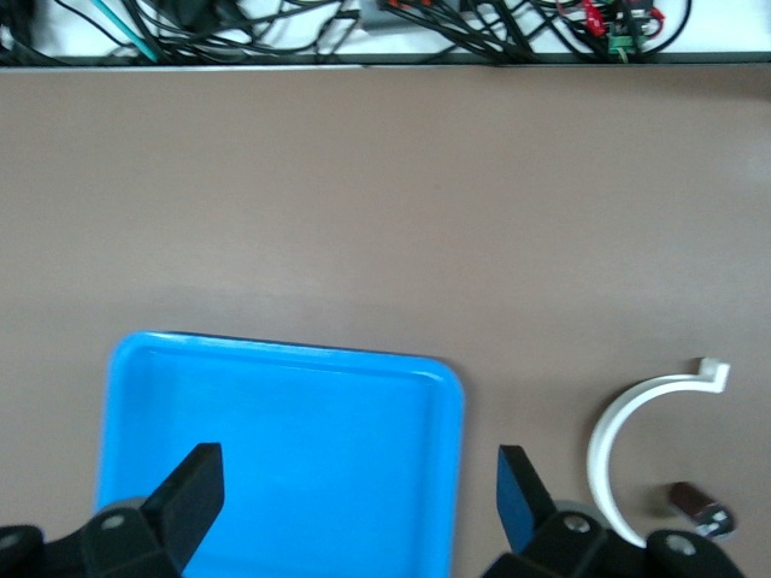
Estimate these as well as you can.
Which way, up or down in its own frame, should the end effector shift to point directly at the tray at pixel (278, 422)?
In the tool frame, the vertical direction toward the tray at pixel (278, 422) is down.
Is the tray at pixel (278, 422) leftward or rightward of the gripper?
Horizontally, the tray at pixel (278, 422) is offset from the gripper to the left.
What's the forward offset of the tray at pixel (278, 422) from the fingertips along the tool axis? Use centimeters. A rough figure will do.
Along where the gripper points, the separation between its tips and the tray at pixel (278, 422) is 28 centimeters.
